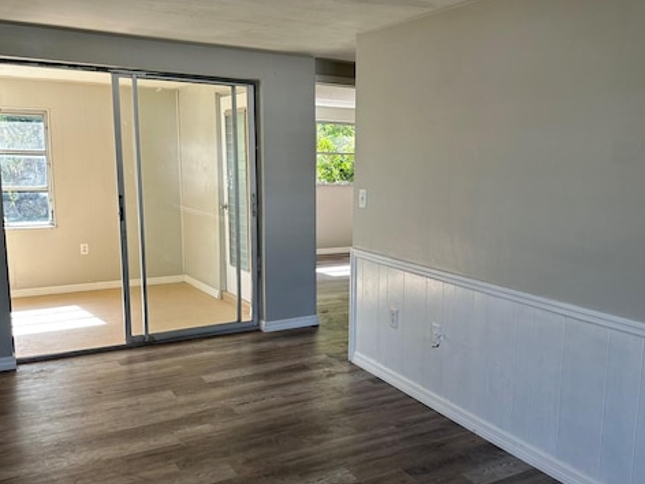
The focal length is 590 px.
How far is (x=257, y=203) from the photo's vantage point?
5.08m

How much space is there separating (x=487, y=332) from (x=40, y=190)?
17.7ft

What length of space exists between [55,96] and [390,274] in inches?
180

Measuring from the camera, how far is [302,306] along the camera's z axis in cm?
531

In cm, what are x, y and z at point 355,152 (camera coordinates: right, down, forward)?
(24, -64, 421)

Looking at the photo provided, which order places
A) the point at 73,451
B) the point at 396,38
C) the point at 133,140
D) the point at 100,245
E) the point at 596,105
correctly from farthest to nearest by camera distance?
the point at 100,245, the point at 133,140, the point at 396,38, the point at 73,451, the point at 596,105

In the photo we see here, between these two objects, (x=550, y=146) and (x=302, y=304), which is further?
(x=302, y=304)

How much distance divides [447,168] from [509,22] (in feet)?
2.73

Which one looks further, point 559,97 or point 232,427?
point 232,427

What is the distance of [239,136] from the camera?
199 inches

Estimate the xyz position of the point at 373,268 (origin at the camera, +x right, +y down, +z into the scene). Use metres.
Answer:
(0.36, 0.19, 4.05)

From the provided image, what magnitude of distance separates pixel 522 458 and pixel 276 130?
325 cm

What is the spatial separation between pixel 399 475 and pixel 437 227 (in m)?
1.41

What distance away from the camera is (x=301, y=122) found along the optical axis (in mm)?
5095

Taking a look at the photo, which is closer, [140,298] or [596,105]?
[596,105]

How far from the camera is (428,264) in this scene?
3529 millimetres

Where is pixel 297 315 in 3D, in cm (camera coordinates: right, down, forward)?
(-22, 66, 529)

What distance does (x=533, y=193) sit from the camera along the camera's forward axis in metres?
2.77

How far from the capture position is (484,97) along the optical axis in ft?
9.97

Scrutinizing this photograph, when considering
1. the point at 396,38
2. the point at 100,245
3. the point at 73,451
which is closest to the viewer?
the point at 73,451

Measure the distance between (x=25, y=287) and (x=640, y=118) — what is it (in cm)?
631

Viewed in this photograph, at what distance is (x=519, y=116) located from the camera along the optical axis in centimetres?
282

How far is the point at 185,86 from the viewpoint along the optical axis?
4.79 m
